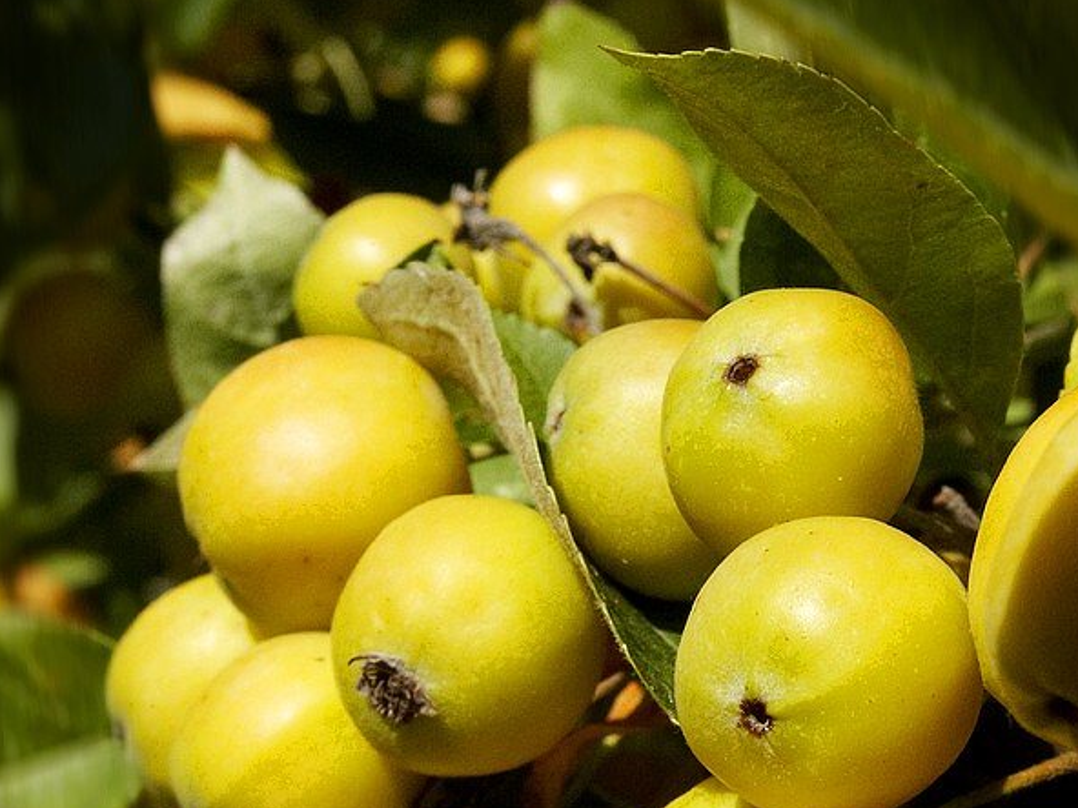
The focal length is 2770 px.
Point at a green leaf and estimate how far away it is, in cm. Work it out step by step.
Location: (512, 414)
Opposite edges: (416, 262), (672, 707)
Apparent span = √((672 - 416)² + (707 - 262)²) = 513 px
Real span ≈ 4.4 cm
Depth = focal length × real span / apparent span = 2770 × 4.4 / 513 = 23.8 cm
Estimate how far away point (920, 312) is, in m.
0.220
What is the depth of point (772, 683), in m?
0.198
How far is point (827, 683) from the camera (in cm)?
19.6
